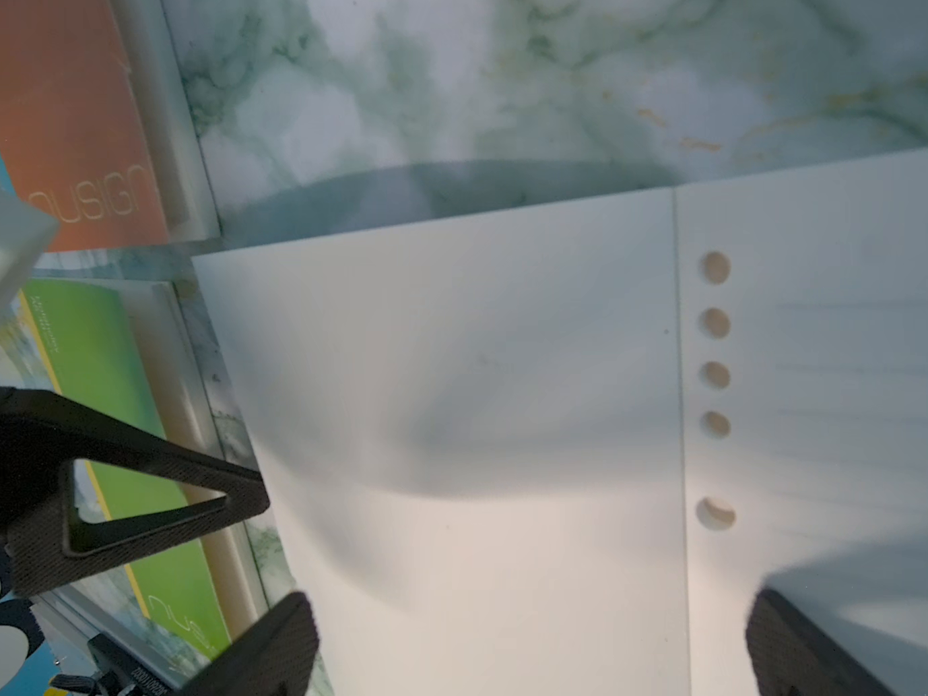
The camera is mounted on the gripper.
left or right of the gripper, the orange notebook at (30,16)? left
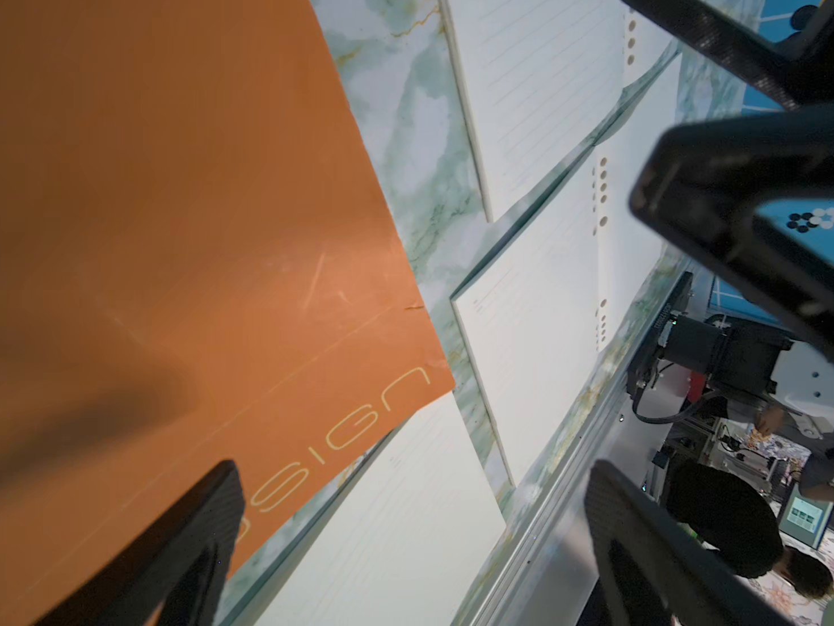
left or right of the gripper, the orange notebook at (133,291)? left
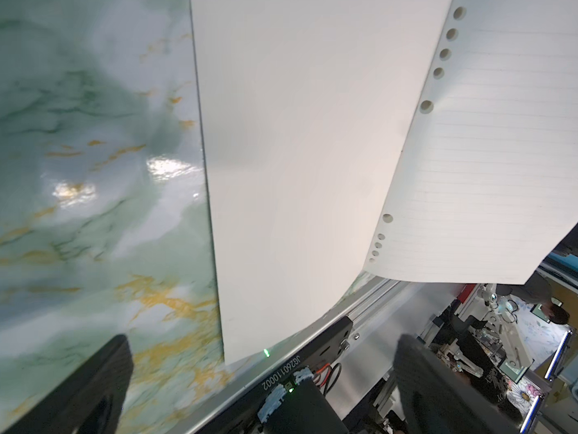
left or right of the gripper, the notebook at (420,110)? right
